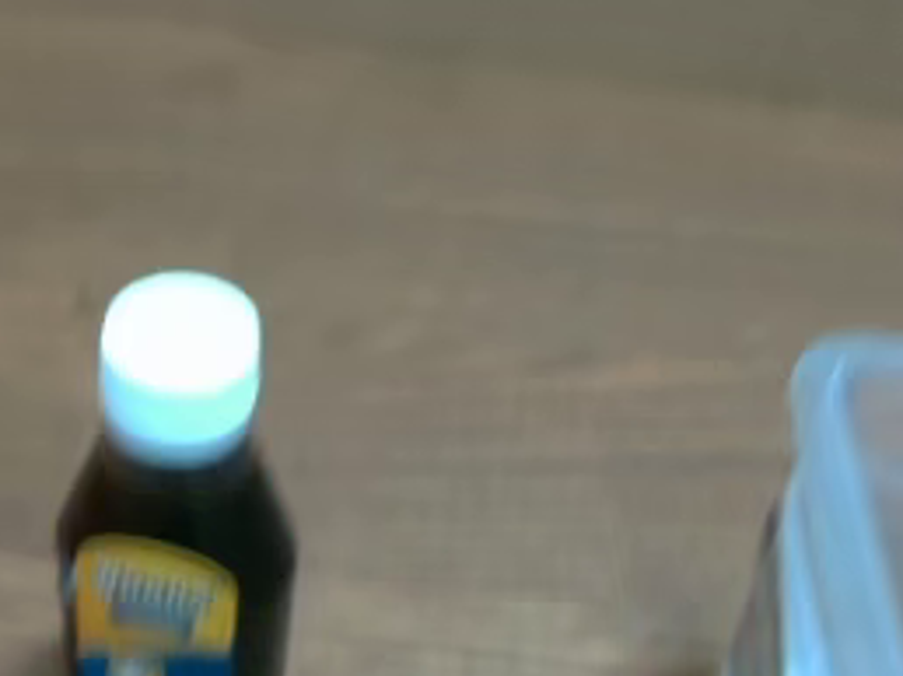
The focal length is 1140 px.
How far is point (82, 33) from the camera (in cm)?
57.3
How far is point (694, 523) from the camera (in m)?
0.348
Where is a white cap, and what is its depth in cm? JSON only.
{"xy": [180, 341], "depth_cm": 21.1}
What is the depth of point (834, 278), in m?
0.471
